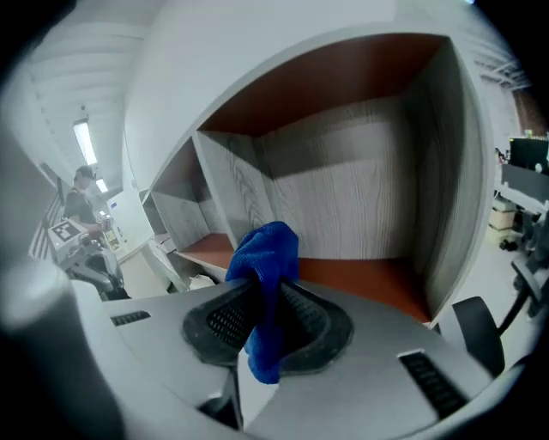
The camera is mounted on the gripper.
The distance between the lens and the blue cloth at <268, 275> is 3.9 inches.
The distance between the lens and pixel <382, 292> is 5.6 inches.
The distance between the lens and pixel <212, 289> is 2.8 inches.
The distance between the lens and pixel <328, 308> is 2.4 inches.
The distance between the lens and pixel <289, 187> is 9.5 inches.
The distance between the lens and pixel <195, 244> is 15.0 inches.
